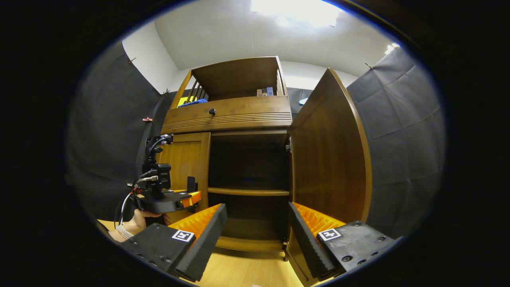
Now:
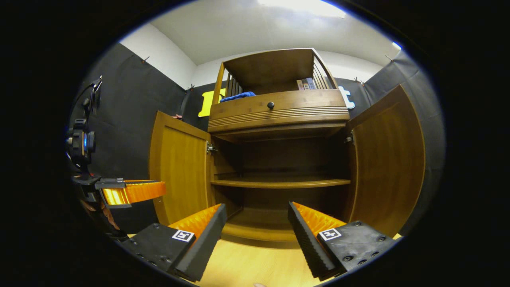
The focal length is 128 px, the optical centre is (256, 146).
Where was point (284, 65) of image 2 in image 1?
[248, 74]
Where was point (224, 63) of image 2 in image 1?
[192, 71]
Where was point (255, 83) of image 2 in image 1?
[221, 91]
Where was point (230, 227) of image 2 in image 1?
hidden
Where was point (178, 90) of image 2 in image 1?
[154, 94]
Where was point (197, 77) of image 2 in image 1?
[174, 82]
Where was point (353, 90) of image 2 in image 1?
hidden
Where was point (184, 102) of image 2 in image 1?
[156, 106]
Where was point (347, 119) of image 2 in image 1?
[288, 125]
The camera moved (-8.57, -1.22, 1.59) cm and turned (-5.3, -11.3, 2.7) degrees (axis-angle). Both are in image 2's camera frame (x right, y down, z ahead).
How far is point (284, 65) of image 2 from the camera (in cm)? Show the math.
In image 1: (248, 74)
Lens distortion: too large to triangulate
Depth by eye ≈ 46.0 cm
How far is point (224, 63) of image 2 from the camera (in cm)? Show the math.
In image 1: (192, 71)
Lens distortion: too large to triangulate
Depth by eye ≈ 45.0 cm
